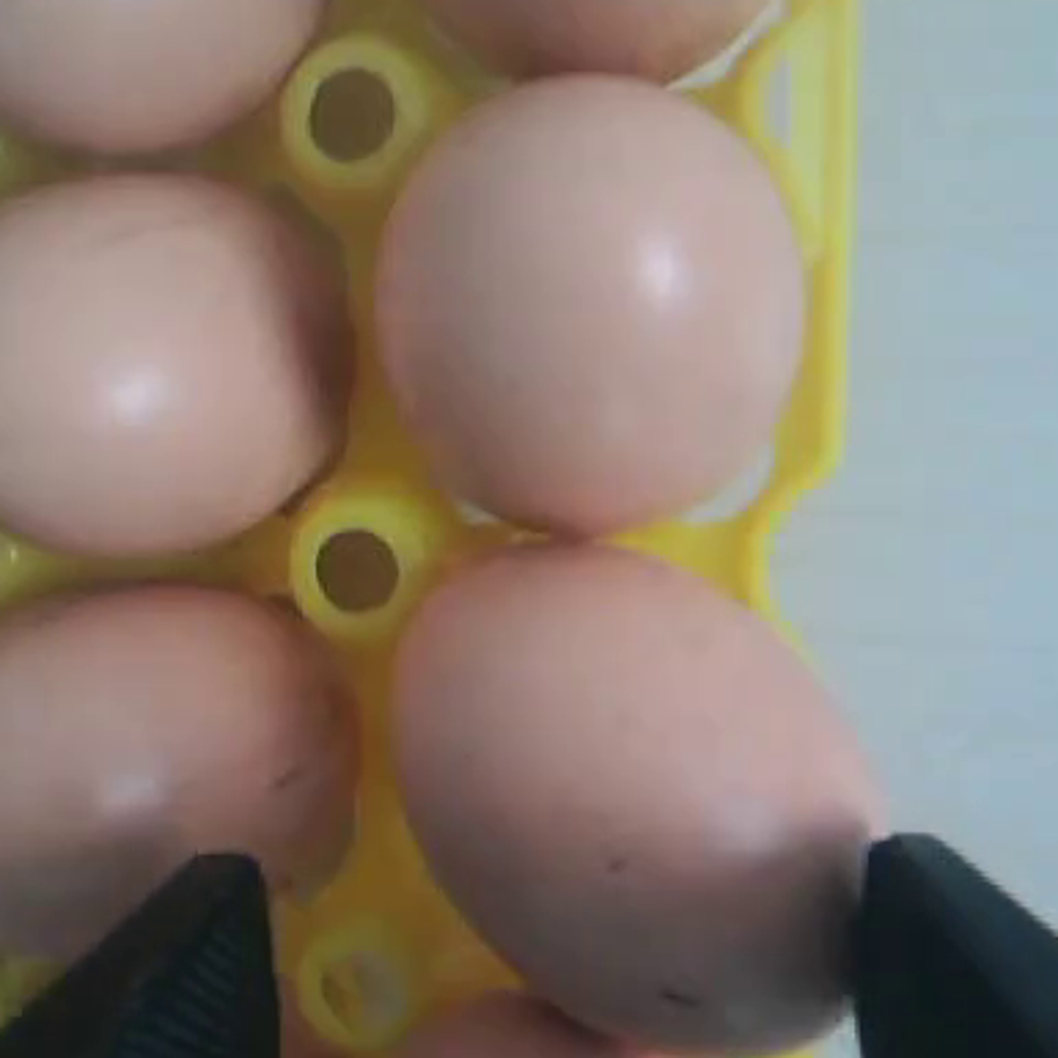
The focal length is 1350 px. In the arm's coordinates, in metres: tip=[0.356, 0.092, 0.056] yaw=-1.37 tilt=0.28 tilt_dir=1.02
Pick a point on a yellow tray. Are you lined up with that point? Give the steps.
Yellow tray: pixel (375, 952)
Going straight down, the gripper lands at: (564, 948)
Gap right in the image ≈ -0.025 m
Gap up in the image ≈ -0.014 m
Image right, in the arm's axes = (cos(yaw), sin(yaw)) = (cos(-1.37), sin(-1.37)) = (0.199, -0.980)
Image up, in the arm's axes = (-sin(yaw), cos(yaw)) = (0.980, 0.199)
Move = gap right × image right + gap up × image up = -0.025 × (0.199, -0.980) + (-0.014) × (0.980, 0.199) = (-0.019, 0.022) m
Goal = tip + move = (0.356, 0.092) + (-0.019, 0.022) = (0.337, 0.114) m
Length of the move = √((-0.019)² + 0.022²) = 0.029 m
Lined up (within 0.02 m)? 0.029 ≥ 0.02, so no
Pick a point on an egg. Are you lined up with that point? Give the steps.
Egg: pixel (594, 284)
Going straight down, the gripper lands at: (564, 948)
Gap right in the image ≈ 0.000 m
Gap up in the image ≈ 0.058 m
Image right, in the arm's axes = (cos(yaw), sin(yaw)) = (cos(-1.37), sin(-1.37)) = (0.199, -0.980)
Image up, in the arm's axes = (-sin(yaw), cos(yaw)) = (0.980, 0.199)
Move = gap right × image right + gap up × image up = 0.000 × (0.199, -0.980) + 0.058 × (0.980, 0.199) = (0.057, 0.012) m
Goal = tip + move = (0.356, 0.092) + (0.057, 0.012) = (0.413, 0.104) m
Length of the move = √(0.057² + 0.012²) = 0.058 m
Lined up (within 0.02 m)? 0.058 ≥ 0.02, so no
